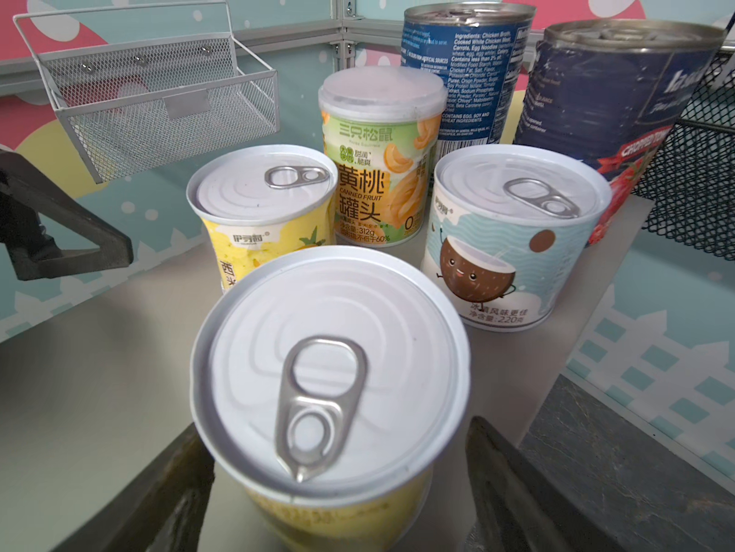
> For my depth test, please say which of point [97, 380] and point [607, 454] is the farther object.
It's point [607, 454].
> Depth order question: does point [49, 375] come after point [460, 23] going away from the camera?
No
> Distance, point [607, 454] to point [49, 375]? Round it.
Approximately 62 cm.
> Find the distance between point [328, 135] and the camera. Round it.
That's 18 cm.
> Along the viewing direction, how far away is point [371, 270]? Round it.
Maybe 11 cm.
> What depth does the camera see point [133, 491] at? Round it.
It's roughly 6 cm from the lens.
